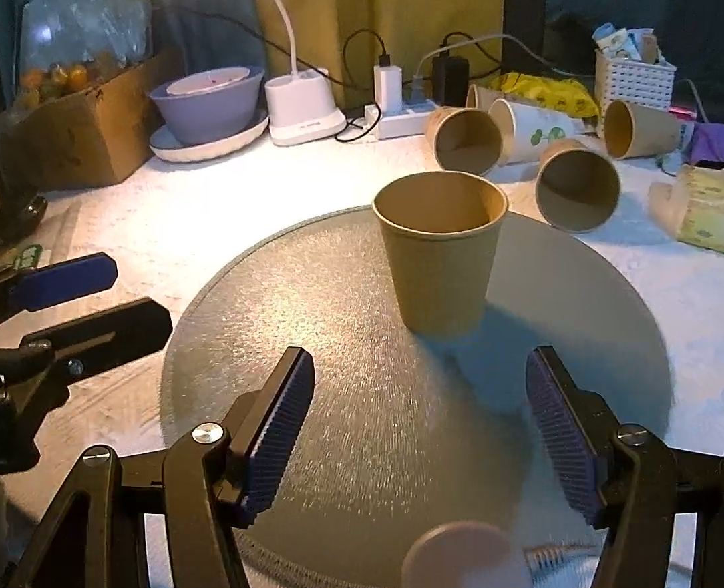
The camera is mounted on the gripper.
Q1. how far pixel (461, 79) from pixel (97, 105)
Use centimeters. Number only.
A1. 46.8

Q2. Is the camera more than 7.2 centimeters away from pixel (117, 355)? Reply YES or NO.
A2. YES

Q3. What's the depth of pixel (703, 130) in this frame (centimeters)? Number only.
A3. 36.4

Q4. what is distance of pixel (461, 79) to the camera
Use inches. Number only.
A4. 18.5

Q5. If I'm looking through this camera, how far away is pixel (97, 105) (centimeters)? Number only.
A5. 38.3

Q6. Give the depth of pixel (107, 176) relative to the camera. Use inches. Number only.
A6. 17.5

